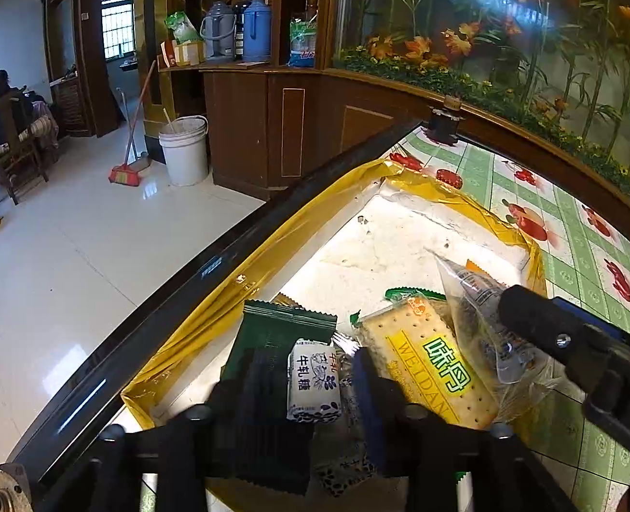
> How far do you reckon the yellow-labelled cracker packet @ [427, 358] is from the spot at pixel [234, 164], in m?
1.621 meters
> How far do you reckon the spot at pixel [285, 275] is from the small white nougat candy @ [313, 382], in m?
0.105 meters
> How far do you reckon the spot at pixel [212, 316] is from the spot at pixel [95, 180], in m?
2.439 meters
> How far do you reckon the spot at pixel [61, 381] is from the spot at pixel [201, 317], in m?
1.183 meters
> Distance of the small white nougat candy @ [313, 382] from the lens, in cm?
11.4 centimeters
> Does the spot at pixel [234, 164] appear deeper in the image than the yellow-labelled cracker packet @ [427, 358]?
yes
